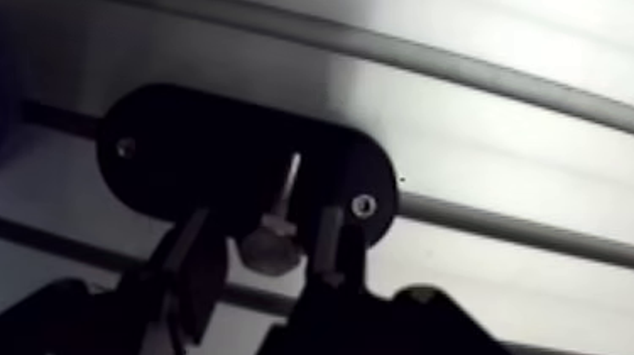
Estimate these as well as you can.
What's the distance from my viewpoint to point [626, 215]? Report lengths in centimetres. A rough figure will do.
about 22 centimetres
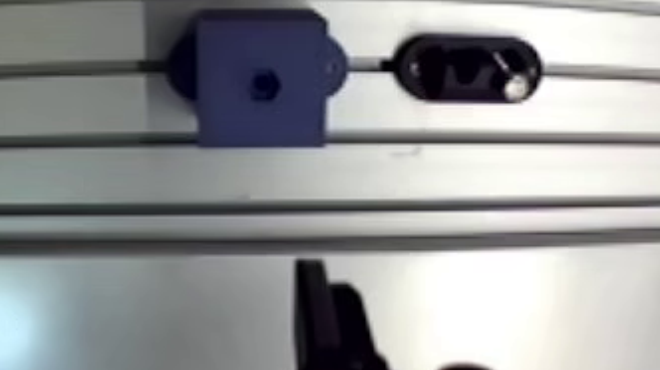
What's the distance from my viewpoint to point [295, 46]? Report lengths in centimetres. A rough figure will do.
about 43 centimetres
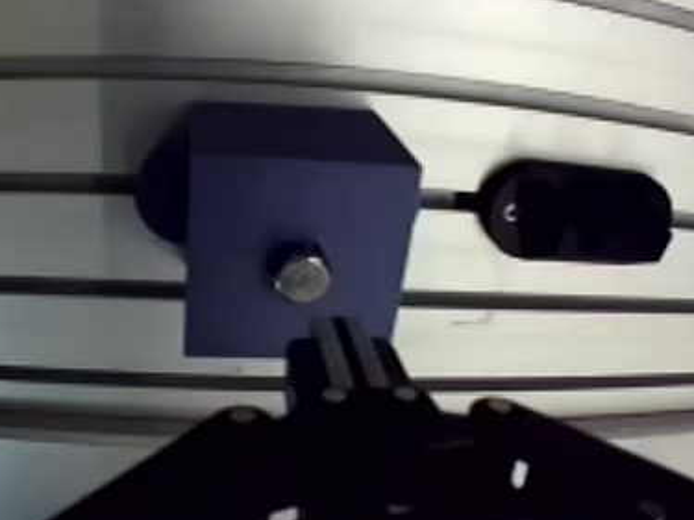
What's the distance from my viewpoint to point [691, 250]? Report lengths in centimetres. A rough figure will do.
about 35 centimetres
